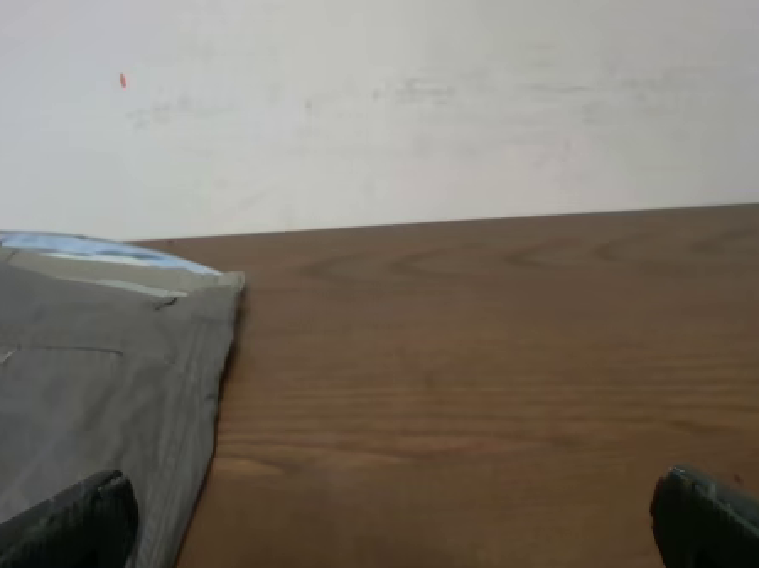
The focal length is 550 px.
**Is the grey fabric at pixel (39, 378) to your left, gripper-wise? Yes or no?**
yes

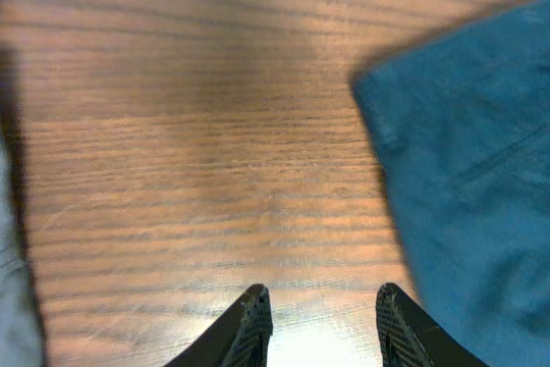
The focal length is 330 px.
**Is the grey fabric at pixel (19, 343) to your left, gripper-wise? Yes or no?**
yes

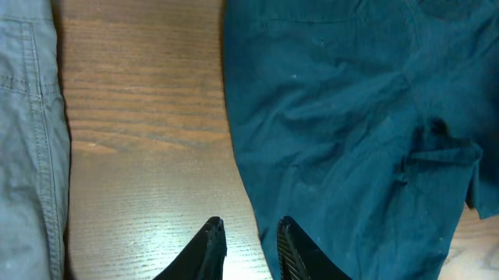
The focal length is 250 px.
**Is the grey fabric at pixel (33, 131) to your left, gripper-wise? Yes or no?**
yes

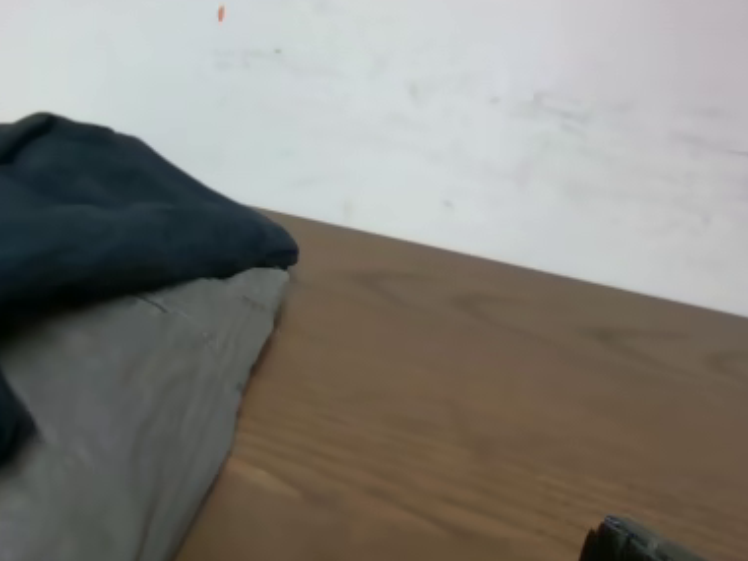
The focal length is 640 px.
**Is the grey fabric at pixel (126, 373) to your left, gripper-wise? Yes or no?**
yes

